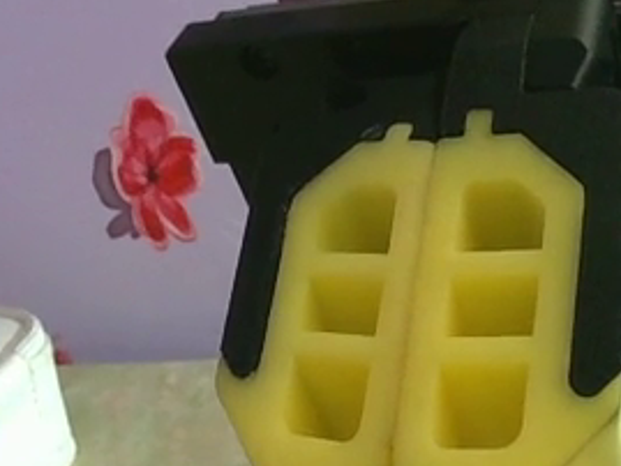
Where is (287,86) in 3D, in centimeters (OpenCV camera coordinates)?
(-0.3, -2.3, 14.4)

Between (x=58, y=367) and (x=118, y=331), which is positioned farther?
(x=118, y=331)

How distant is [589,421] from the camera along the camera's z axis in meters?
0.094

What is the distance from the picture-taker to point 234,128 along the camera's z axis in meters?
0.153

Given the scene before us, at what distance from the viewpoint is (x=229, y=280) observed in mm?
725

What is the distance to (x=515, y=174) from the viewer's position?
0.111 metres

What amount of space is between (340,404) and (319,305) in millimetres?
13

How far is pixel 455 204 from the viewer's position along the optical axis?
112 mm

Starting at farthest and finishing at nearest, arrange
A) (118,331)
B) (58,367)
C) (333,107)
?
(118,331) > (58,367) > (333,107)

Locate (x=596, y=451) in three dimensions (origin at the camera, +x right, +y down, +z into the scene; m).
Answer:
(0.030, 0.023, 0.094)

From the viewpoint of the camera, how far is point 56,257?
0.744 meters

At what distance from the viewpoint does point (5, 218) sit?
2.432 ft

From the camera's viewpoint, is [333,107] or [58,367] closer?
[333,107]

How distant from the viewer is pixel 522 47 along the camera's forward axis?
0.393 ft

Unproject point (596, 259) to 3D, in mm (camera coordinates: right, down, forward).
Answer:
(33, 3, 102)

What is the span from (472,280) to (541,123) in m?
0.022

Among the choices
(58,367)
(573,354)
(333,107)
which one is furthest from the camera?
(58,367)

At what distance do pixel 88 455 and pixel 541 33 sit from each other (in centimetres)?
51.1

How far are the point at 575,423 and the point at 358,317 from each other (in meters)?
0.032

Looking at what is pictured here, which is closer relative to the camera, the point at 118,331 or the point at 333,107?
the point at 333,107

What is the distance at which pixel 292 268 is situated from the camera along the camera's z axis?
0.384 feet

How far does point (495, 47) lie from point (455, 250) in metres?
0.030

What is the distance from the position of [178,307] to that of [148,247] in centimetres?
5.4
